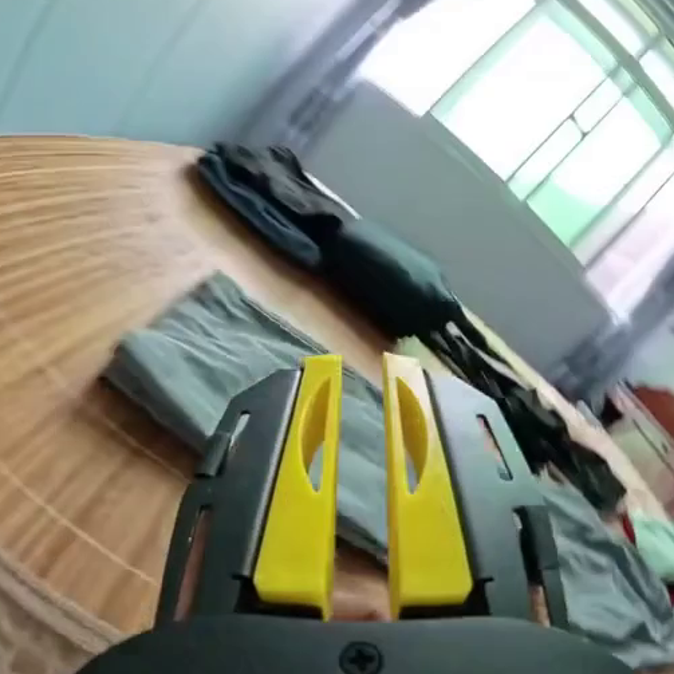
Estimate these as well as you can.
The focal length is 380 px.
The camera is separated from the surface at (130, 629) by 133 mm.
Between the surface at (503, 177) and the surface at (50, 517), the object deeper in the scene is the surface at (503, 177).
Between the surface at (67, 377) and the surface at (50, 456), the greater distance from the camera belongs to the surface at (67, 377).
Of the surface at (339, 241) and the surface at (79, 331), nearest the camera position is the surface at (79, 331).
